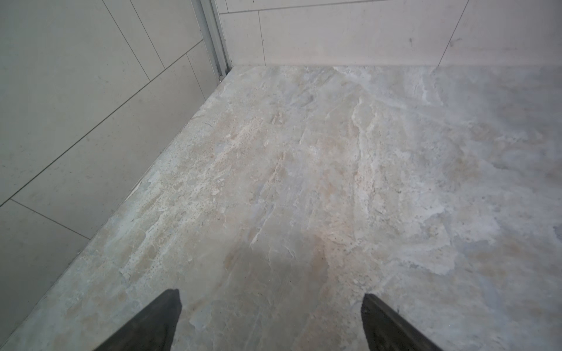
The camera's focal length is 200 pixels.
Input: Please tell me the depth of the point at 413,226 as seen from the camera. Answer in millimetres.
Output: 166 millimetres
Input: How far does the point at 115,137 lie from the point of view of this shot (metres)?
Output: 0.272 metres
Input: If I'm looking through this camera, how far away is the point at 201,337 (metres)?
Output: 0.142 metres
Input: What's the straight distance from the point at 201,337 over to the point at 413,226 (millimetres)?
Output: 186 millimetres
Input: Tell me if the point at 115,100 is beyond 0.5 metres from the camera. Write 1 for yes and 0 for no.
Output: 0
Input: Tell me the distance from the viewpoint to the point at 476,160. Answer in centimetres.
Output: 19.5 centimetres
